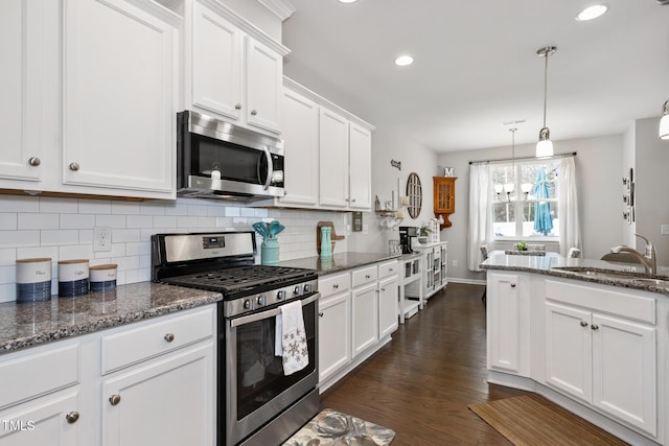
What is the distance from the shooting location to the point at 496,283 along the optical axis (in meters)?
2.66

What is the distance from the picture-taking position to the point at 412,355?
323 cm

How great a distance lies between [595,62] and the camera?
10.3 feet

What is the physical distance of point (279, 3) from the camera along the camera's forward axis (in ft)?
7.54

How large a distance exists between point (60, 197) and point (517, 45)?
340cm

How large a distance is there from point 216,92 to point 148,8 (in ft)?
1.55

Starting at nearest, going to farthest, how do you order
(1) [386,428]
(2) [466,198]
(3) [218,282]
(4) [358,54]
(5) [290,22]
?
1. (3) [218,282]
2. (1) [386,428]
3. (5) [290,22]
4. (4) [358,54]
5. (2) [466,198]

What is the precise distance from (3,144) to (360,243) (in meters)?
3.35

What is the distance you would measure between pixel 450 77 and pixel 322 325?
2804mm

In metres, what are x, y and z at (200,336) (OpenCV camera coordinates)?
(-0.60, 0.51, 1.50)

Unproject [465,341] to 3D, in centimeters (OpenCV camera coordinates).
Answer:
(141, 127, 361)

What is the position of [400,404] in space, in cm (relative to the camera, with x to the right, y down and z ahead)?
(47, 128, 237)

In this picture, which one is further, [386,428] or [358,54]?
[358,54]

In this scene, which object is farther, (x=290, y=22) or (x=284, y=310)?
(x=290, y=22)

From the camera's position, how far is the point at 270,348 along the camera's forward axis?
6.09 ft

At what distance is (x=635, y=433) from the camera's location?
1.92 m

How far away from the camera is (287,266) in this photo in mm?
2477

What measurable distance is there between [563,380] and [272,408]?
1.93 meters

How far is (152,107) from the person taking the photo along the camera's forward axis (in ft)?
5.43

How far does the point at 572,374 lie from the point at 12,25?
132 inches

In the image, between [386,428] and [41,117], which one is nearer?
[41,117]

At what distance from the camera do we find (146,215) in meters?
1.90

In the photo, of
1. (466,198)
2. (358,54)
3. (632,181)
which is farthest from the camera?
(466,198)
